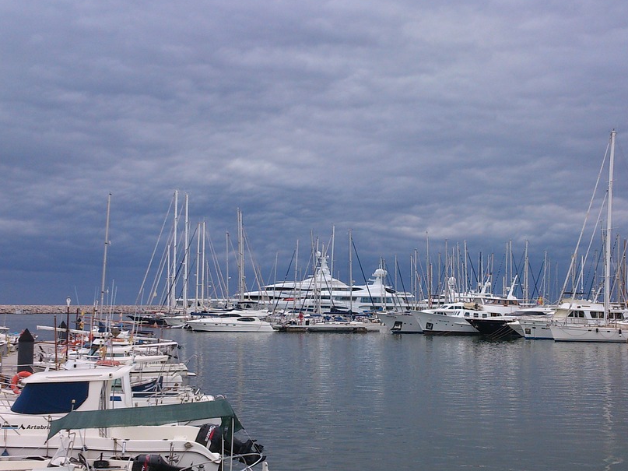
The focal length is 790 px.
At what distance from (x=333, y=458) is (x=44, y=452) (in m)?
9.73

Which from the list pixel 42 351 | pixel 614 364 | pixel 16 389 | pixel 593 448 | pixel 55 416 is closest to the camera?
pixel 55 416

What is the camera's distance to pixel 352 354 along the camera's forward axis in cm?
7653

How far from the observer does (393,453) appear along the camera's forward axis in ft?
89.5

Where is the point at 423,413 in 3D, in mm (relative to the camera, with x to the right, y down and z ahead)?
(5167, 8408, 37079)

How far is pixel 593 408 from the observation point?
39.1 metres

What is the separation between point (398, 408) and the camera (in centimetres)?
3896

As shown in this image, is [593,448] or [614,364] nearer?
[593,448]

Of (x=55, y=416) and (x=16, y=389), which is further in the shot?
(x=16, y=389)

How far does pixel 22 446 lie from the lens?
68.3 feet

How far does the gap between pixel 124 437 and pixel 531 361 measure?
53019mm

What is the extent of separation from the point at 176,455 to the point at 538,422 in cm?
2022

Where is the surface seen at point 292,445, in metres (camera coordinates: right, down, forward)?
(-0.78, 7.61, 28.50)

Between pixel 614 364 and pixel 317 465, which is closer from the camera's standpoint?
pixel 317 465

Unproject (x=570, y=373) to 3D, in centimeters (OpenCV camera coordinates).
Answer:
(1886, 1018, 5800)

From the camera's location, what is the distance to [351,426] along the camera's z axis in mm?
33124

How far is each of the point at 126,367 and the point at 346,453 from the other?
803 centimetres

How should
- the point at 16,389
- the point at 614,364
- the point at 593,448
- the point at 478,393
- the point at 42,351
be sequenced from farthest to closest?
the point at 614,364
the point at 42,351
the point at 478,393
the point at 16,389
the point at 593,448

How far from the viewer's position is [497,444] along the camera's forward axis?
29.0 meters

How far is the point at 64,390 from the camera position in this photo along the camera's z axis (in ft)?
77.1

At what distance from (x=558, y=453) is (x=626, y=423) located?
8461mm

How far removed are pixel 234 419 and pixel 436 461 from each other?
9164 mm

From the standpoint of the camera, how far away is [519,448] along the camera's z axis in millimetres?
28025
